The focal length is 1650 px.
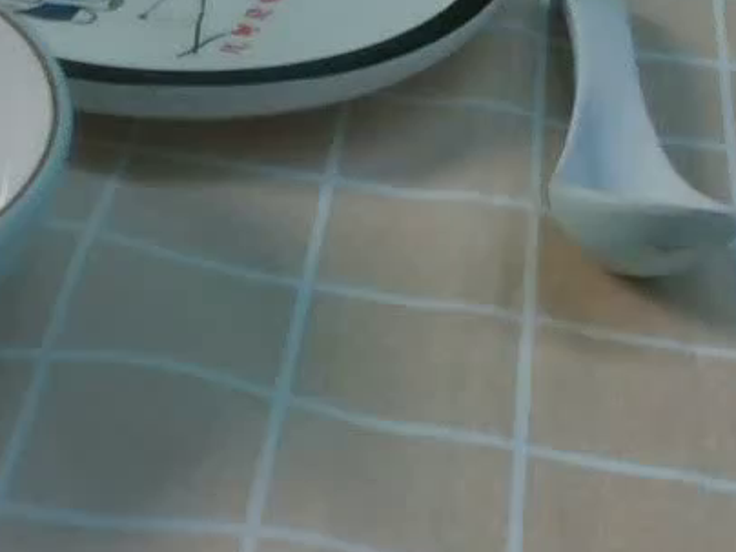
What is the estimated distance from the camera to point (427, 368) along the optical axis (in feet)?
1.11

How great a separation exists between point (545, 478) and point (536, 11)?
0.585 ft

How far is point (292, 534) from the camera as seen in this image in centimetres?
29.7

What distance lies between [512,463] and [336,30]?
149mm

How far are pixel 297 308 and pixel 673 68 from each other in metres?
0.15

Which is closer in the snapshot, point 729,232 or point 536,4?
point 729,232

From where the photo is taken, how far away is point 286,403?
12.77 inches

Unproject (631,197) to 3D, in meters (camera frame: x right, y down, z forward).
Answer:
(0.058, -0.017, 0.371)

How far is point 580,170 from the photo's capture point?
1.247 feet

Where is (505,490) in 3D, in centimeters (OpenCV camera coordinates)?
(2.6, 4.1, 31.3)

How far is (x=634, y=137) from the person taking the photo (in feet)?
1.30

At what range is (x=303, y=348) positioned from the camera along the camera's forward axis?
338 mm

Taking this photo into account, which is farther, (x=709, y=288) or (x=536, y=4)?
(x=536, y=4)

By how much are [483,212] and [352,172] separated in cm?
3.2

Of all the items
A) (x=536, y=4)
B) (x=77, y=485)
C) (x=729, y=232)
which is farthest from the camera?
(x=536, y=4)

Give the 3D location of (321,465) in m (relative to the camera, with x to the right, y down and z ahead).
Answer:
(-0.009, 0.036, 0.312)

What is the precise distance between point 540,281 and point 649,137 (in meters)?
0.06

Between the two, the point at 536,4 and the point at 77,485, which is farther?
the point at 536,4

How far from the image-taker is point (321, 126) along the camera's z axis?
0.40 m

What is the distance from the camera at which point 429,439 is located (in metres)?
0.32

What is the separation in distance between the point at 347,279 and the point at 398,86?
0.261ft

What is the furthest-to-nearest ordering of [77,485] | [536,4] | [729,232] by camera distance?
[536,4]
[729,232]
[77,485]

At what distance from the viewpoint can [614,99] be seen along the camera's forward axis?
0.40m
